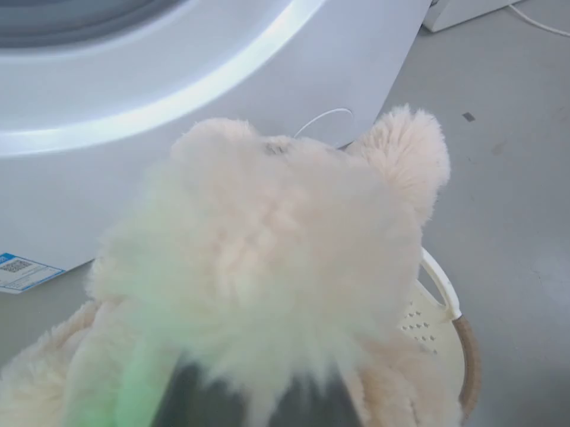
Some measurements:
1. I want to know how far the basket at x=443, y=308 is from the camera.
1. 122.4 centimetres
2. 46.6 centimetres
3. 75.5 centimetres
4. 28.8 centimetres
4
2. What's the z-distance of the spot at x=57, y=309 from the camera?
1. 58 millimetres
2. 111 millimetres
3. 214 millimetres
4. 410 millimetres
4
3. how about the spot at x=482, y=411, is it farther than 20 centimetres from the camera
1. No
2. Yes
2
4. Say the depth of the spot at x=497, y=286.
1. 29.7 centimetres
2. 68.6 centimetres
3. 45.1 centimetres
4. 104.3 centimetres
3
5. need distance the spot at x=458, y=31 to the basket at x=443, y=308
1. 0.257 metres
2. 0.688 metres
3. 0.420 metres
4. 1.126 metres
2
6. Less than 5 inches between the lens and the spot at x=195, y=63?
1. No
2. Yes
1
